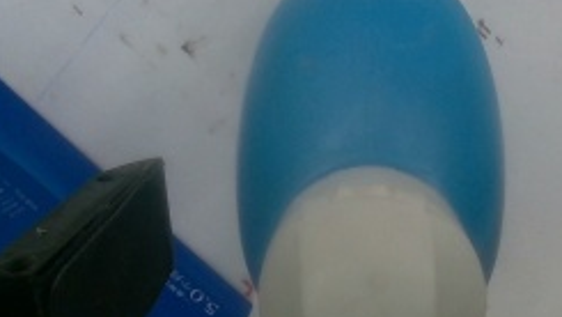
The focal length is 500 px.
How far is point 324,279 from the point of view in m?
0.065

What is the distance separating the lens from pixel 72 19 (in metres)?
0.260

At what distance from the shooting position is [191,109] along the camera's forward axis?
0.264 m

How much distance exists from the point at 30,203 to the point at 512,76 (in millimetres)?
229

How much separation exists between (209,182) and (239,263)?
0.050 m

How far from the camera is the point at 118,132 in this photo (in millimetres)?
274

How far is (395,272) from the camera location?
63 mm

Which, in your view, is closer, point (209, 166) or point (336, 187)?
point (336, 187)

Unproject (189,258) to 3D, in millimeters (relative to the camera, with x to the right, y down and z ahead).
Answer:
(-49, 54, 281)

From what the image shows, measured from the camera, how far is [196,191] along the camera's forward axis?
10.95 inches

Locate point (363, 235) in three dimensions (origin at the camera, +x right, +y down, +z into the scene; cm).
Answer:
(1.1, 1.0, 6.6)

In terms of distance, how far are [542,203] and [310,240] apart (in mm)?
225

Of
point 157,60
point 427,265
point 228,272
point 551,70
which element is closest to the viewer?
point 427,265

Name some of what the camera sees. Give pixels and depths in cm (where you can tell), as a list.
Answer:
- bottle [370,90]
- white cap [370,297]: 6.3 cm

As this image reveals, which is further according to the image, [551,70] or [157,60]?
[157,60]

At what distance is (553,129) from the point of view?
9.36 inches

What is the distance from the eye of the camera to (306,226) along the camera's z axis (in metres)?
0.071

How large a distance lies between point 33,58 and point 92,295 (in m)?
0.229
